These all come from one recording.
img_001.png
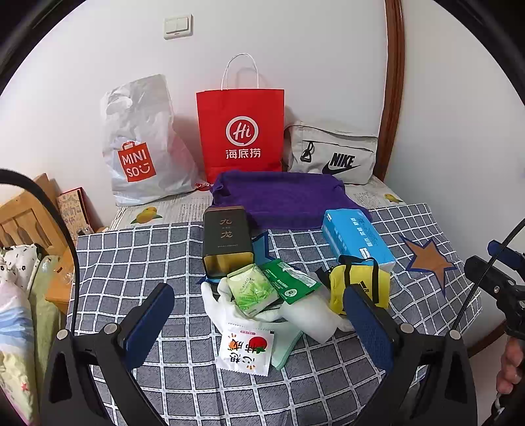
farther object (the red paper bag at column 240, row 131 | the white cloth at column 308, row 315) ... the red paper bag
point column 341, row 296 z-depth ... 24 centimeters
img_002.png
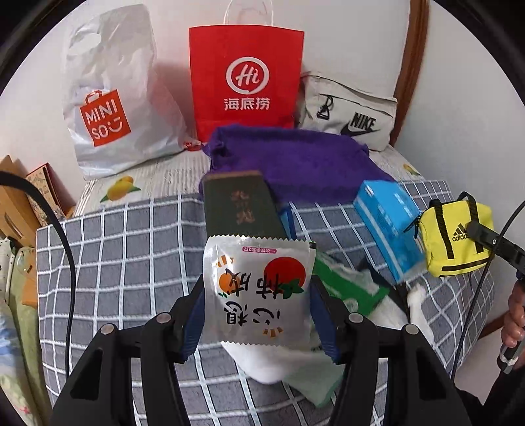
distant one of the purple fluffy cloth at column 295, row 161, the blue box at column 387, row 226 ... the purple fluffy cloth
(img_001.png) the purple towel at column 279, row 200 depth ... 51 centimeters
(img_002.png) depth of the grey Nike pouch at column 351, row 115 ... 41 centimeters
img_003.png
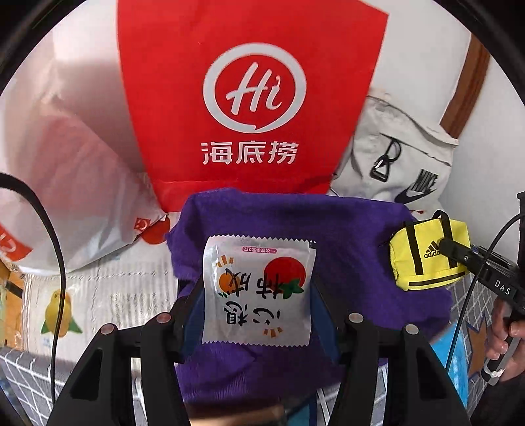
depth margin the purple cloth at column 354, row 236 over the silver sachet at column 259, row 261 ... 15 centimeters
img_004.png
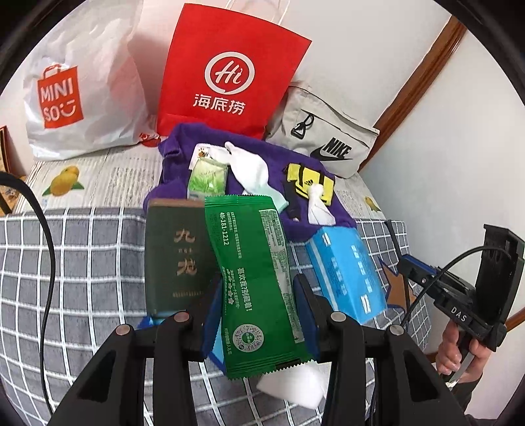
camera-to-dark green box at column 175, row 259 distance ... 17 centimeters
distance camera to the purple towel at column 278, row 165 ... 42 centimeters
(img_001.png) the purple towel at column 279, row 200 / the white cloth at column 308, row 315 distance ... 32 centimeters
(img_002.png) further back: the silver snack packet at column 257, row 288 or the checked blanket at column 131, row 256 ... the checked blanket
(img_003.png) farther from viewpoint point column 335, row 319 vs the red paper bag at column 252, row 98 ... the red paper bag at column 252, row 98
